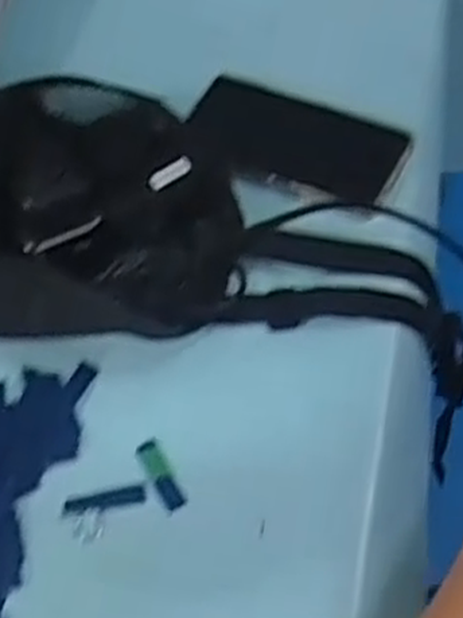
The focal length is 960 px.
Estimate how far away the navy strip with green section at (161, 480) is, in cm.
56.0
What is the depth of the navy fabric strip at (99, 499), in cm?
55.5
